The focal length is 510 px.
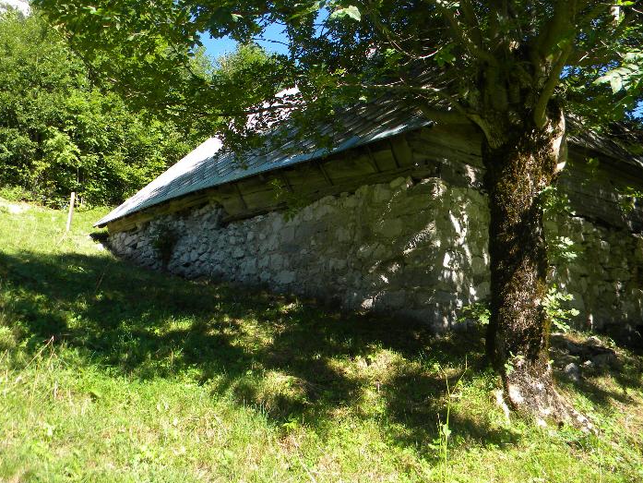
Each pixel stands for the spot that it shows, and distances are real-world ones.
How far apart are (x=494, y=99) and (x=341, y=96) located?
128cm

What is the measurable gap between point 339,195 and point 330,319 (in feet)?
6.24

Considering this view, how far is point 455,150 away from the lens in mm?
6265

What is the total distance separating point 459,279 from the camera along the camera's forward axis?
5.82m

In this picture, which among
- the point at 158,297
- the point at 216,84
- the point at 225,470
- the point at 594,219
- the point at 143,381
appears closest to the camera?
the point at 225,470

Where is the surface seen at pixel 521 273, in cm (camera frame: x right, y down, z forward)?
(157, 25, 402)

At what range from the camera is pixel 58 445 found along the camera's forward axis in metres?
2.92

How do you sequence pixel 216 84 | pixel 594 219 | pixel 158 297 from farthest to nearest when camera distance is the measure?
pixel 594 219, pixel 158 297, pixel 216 84

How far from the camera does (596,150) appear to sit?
7.04 m

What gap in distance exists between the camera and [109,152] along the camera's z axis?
58.1ft

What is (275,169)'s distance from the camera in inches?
288

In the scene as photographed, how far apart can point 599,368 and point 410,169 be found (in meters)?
2.99

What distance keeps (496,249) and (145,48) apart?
3.58 meters

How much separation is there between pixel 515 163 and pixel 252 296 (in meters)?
4.19

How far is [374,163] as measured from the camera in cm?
648

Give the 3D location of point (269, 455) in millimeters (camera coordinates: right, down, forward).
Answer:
(-318, 1318, 3146)

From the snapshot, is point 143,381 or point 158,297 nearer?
point 143,381

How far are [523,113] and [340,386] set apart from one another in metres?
2.71

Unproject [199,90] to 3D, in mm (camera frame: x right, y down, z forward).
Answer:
(-1157, -1429, 4812)

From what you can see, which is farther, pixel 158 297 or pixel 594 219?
pixel 594 219

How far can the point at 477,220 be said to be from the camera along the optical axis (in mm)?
6213

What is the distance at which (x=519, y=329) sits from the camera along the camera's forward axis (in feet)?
13.0

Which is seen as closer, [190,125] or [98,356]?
[98,356]
